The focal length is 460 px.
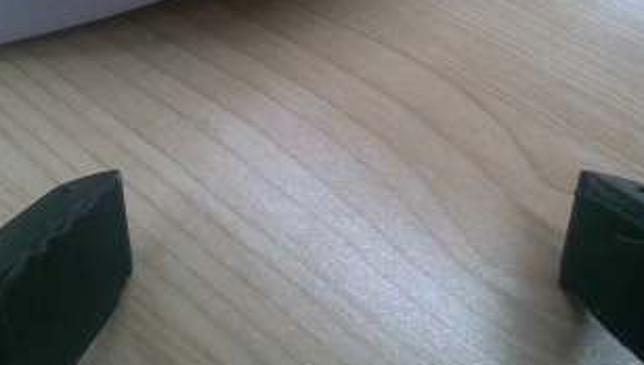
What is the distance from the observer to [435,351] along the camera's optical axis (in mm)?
92

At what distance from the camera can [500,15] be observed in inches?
5.06

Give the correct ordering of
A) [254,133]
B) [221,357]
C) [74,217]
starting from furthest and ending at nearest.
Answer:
[254,133] → [221,357] → [74,217]

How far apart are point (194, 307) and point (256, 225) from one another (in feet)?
0.070

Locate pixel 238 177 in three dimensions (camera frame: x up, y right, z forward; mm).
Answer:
(1, -20, 105)

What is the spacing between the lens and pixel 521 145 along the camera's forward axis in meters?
0.111

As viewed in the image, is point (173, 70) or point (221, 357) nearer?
point (221, 357)

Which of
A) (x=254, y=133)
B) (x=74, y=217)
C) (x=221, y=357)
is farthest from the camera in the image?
(x=254, y=133)

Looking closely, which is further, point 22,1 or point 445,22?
point 445,22

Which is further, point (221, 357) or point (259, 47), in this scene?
point (259, 47)

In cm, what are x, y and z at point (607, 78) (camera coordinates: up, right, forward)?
(2.7, 7.5, 12.0)

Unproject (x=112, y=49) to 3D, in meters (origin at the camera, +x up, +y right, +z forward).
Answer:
(0.036, -0.057, 0.120)

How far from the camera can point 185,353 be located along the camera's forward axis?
0.090m

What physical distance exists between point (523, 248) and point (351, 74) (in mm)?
58

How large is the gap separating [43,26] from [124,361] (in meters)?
0.081

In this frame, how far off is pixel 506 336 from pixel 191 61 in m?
0.098

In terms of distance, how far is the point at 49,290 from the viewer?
59 millimetres

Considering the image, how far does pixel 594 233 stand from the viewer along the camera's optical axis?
0.076 metres

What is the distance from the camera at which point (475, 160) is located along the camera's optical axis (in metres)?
0.109

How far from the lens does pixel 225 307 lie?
0.307ft

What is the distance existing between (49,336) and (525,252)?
9.0 cm

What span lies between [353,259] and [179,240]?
3.8 cm

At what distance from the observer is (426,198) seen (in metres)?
0.105
